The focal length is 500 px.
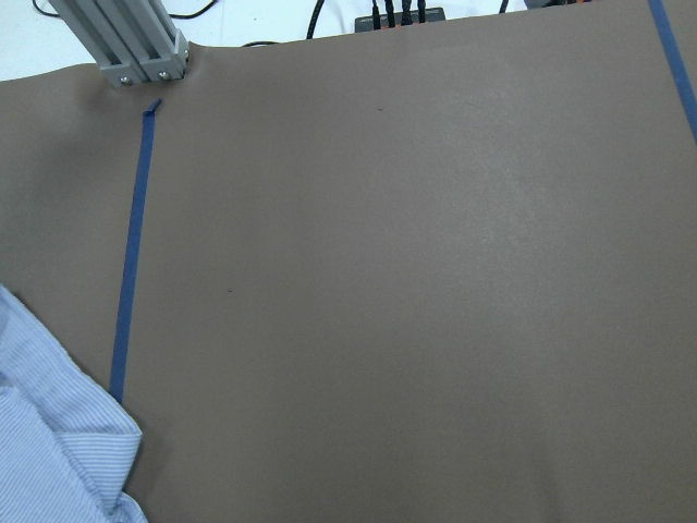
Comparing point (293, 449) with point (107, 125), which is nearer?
point (293, 449)

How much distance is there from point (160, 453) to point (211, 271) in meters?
0.119

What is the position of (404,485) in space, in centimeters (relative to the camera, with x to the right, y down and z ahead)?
(3.1, 12.6, 28.1)

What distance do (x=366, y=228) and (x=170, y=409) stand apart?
0.563 ft

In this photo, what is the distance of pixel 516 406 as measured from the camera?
11.42 inches

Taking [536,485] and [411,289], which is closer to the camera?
[536,485]

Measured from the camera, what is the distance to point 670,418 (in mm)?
278

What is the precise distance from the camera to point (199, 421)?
12.21 inches

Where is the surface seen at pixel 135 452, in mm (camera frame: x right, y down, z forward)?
(-129, 116, 304)

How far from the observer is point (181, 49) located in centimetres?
39.8

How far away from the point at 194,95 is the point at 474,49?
0.225m

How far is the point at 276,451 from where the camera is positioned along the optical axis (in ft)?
0.973

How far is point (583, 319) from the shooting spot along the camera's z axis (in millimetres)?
304

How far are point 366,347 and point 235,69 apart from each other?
255 millimetres

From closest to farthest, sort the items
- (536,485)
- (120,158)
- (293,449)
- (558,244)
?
(536,485), (293,449), (558,244), (120,158)

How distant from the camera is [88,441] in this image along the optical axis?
30.8 centimetres

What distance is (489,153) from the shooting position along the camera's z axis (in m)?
0.354

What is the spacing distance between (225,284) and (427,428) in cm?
16.1

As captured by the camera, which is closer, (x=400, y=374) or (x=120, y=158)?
(x=400, y=374)

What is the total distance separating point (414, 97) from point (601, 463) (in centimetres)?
27.2

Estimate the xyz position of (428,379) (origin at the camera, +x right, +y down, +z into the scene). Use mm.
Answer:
(47, 72, 302)

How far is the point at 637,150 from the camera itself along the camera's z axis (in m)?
0.340

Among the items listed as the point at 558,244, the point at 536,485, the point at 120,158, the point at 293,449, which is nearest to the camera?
the point at 536,485
